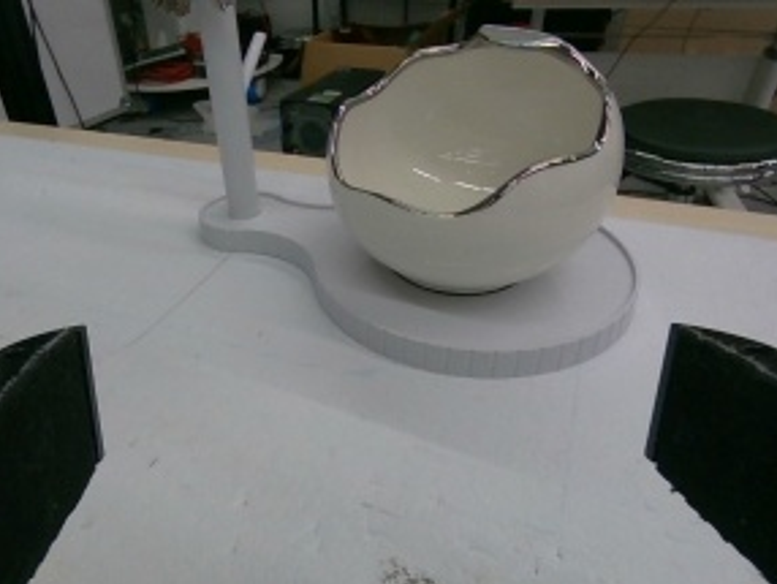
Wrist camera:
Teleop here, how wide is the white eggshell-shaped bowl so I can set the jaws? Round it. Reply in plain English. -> About 12 centimeters.
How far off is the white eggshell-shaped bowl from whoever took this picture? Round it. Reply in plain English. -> Roughly 31 centimeters.
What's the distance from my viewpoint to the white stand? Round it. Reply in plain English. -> About 27 centimeters from the camera.
